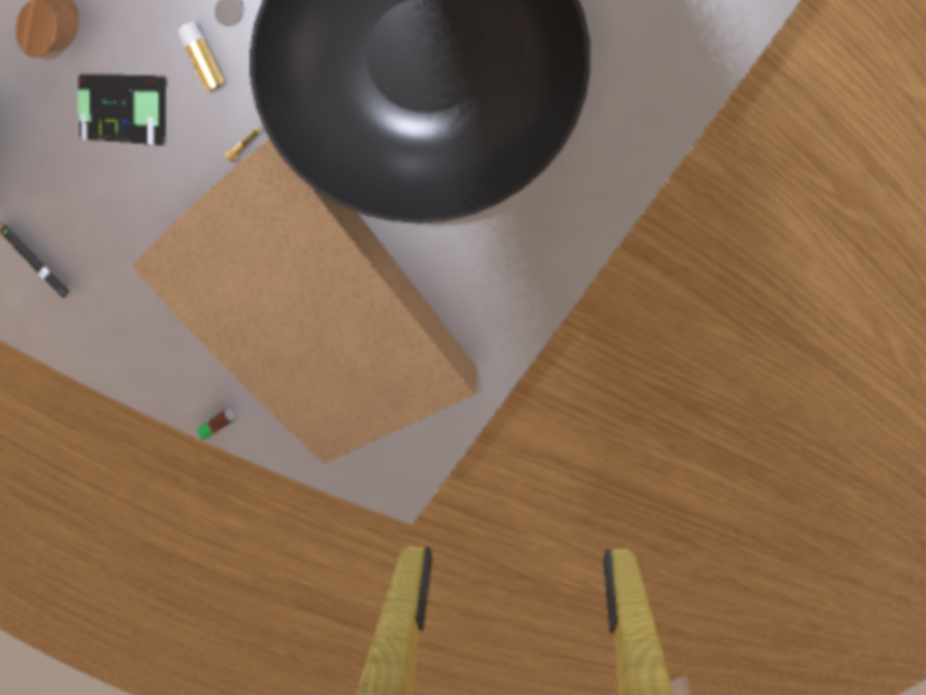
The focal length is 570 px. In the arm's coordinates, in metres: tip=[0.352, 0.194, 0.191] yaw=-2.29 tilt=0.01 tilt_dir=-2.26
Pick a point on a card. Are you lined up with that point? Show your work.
Card: at (122, 108)
Spot straight below the gripper: (517, 160)
Gap right in the image ~ -0.290 m
Gap up in the image ~ 0.060 m
Image right, in the arm's axes = (cos(yaw), sin(yaw)) = (cos(-2.29), sin(-2.29)) = (-0.659, -0.752)
Image up, in the arm's axes = (-sin(yaw), cos(yaw)) = (0.752, -0.659)
Move = gap right * image right + gap up * image up = -0.290 * (-0.659, -0.752) + 0.060 * (0.752, -0.659) = (0.236, 0.179) m
Goal = tip + move = (0.352, 0.194) + (0.236, 0.179) = (0.588, 0.373) m
Distance to move = sqrt(0.236**2 + 0.179**2) = 0.296 m
Lined up (within 0.02 m)? 0.296 >= 0.02, so no
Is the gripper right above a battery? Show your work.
Battery: at (199, 55)
Spot straight below the gripper: (517, 160)
Gap right in the image ~ -0.208 m
Gap up in the image ~ 0.085 m
Image right, in the arm's axes = (cos(yaw), sin(yaw)) = (cos(-2.29), sin(-2.29)) = (-0.659, -0.752)
Image up, in the arm's axes = (-sin(yaw), cos(yaw)) = (0.752, -0.659)
Move = gap right * image right + gap up * image up = -0.208 * (-0.659, -0.752) + 0.085 * (0.752, -0.659) = (0.201, 0.100) m
Goal = tip + move = (0.352, 0.194) + (0.201, 0.100) = (0.553, 0.294) m
Distance to move = sqrt(0.201**2 + 0.100**2) = 0.225 m
Lined up (within 0.02 m)? 0.225 >= 0.02, so no
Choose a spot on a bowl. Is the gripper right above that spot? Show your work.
Bowl: at (420, 59)
Spot straight below the gripper: (517, 160)
Gap right in the image ~ -0.060 m
Gap up in the image ~ 0.061 m
Image right, in the arm's axes = (cos(yaw), sin(yaw)) = (cos(-2.29), sin(-2.29)) = (-0.659, -0.752)
Image up, in the arm's axes = (-sin(yaw), cos(yaw)) = (0.752, -0.659)
Move = gap right * image right + gap up * image up = -0.060 * (-0.659, -0.752) + 0.061 * (0.752, -0.659) = (0.085, 0.005) m
Goal = tip + move = (0.352, 0.194) + (0.085, 0.005) = (0.437, 0.199) m
Distance to move = sqrt(0.085**2 + 0.005**2) = 0.085 m
Lined up (within 0.02 m)? 0.085 >= 0.02, so no
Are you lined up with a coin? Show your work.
Coin: at (229, 11)
Spot straight below the gripper: (517, 160)
Gap right in the image ~ -0.187 m
Gap up in the image ~ 0.112 m
Image right, in the arm's axes = (cos(yaw), sin(yaw)) = (cos(-2.29), sin(-2.29)) = (-0.659, -0.752)
Image up, in the arm's axes = (-sin(yaw), cos(yaw)) = (0.752, -0.659)
Move = gap right * image right + gap up * image up = -0.187 * (-0.659, -0.752) + 0.112 * (0.752, -0.659) = (0.207, 0.067) m
Goal = tip + move = (0.352, 0.194) + (0.207, 0.067) = (0.559, 0.261) m
Distance to move = sqrt(0.207**2 + 0.067**2) = 0.218 m
Lined up (within 0.02 m)? 0.218 >= 0.02, so no
